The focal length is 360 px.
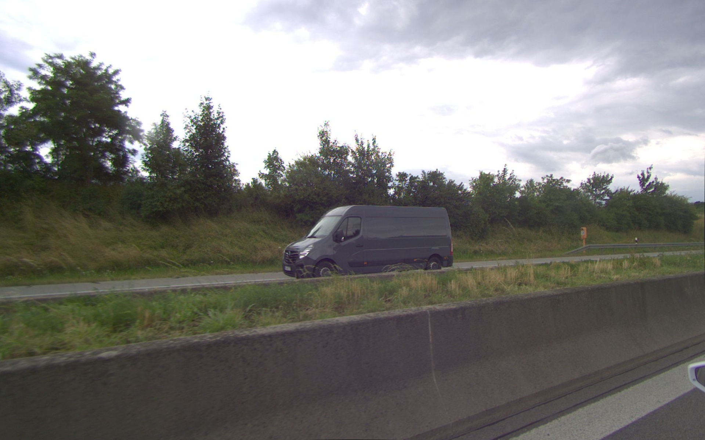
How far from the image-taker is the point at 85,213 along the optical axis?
704 inches

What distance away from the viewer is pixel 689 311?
5220 millimetres

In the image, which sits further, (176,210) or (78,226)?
(176,210)

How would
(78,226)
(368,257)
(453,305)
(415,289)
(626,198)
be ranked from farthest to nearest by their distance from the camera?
1. (626,198)
2. (78,226)
3. (368,257)
4. (415,289)
5. (453,305)

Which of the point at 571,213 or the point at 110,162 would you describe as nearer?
the point at 110,162

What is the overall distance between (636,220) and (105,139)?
190ft

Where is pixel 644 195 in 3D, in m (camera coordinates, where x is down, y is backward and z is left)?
(-3.54, -49.44, -39.65)

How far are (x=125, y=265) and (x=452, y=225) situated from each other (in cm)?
1385

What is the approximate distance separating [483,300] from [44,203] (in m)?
22.0

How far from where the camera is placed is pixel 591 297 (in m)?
4.04

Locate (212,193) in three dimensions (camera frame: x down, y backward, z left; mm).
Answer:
(-1637, -20835, 8240)

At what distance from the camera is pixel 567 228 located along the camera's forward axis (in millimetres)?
37243

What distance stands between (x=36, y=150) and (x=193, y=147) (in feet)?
31.2

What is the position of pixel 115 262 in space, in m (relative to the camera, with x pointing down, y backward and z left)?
(1.65, -15.53, 10.27)

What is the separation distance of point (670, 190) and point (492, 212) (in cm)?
4388

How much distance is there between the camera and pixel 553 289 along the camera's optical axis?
3694mm

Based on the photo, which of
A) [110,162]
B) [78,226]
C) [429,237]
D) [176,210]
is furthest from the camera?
[110,162]

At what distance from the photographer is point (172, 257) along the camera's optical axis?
54.7 feet

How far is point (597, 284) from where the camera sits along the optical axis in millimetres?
4110

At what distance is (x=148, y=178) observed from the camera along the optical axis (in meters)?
20.4

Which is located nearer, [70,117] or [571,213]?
[70,117]

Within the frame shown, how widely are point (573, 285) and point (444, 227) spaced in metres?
9.47

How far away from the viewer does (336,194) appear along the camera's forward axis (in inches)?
965
